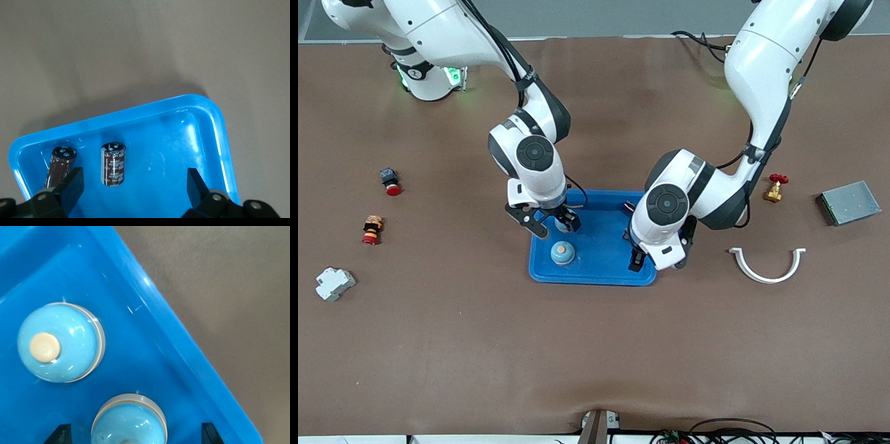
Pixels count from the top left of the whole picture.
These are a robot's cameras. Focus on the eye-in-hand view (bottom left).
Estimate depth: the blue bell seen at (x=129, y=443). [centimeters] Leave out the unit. 15.5
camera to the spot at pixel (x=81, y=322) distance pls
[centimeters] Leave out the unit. 16.2
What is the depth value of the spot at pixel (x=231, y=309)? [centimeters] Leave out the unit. 18.7
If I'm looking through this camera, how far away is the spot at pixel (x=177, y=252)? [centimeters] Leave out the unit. 18.5
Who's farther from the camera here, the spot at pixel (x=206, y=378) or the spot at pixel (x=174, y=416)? spot at pixel (x=174, y=416)
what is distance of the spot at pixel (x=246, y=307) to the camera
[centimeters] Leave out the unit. 18.7
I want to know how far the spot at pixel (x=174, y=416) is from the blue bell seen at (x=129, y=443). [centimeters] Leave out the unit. 5.2
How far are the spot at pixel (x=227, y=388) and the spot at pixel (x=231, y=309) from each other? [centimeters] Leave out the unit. 6.8
